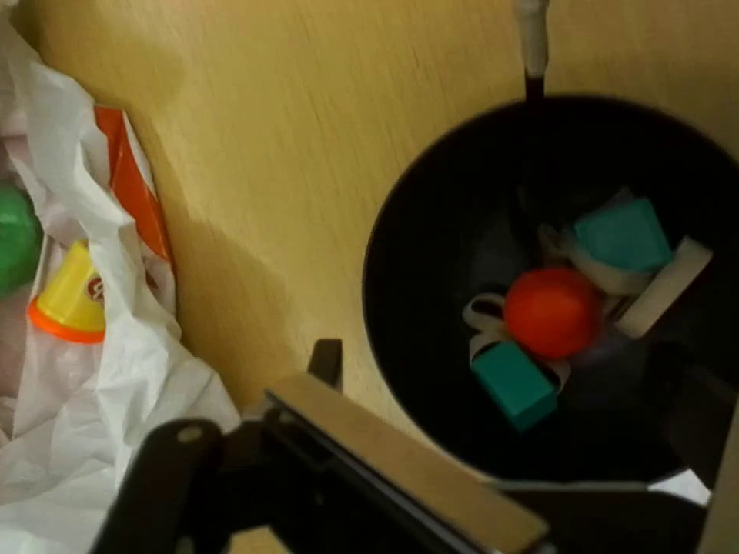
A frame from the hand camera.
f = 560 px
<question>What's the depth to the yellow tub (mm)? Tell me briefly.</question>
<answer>The depth is 348mm.</answer>
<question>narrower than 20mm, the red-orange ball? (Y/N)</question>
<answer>N</answer>
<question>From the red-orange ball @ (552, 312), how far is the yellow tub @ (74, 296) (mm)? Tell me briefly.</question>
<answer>~283mm</answer>
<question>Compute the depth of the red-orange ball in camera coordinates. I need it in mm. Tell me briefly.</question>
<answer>268mm from the camera.</answer>
